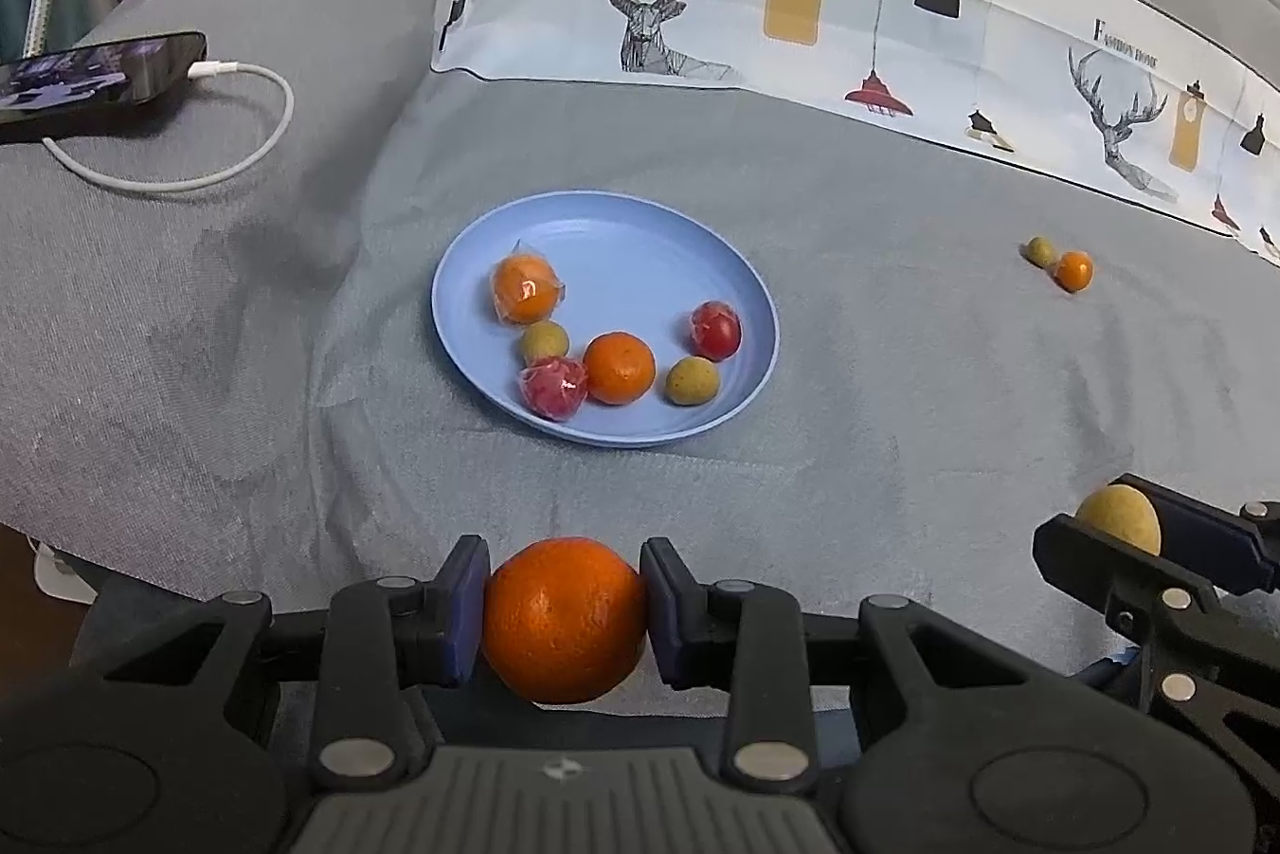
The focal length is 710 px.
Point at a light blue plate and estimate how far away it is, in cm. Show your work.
Pixel: (638, 264)
Edge pixels: (438, 267), (771, 372)
Span in the image = √((771 - 438)² + (372 - 267)²) = 349 px
Actual span ≈ 19.9 cm
Distance = focal length · actual span / span in the image = 710 · 19.9 / 349 = 40.5 cm
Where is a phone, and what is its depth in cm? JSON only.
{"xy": [96, 89], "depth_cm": 23.7}
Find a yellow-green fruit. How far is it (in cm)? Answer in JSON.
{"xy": [1122, 513], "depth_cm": 13.1}
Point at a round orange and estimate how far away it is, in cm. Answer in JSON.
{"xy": [565, 611], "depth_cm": 12.0}
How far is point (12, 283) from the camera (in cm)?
19.1
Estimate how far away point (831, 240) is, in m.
0.496
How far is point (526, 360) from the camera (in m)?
0.375
